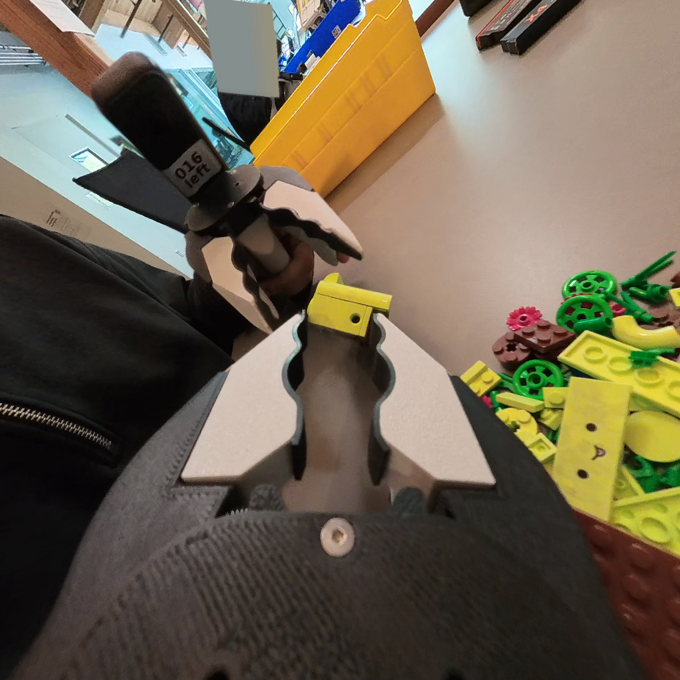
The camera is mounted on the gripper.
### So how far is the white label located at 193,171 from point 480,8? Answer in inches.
18.9 in

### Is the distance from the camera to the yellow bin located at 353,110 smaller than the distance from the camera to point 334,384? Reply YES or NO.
NO

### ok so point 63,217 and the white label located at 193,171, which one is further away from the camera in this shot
point 63,217

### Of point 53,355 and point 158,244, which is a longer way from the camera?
point 158,244

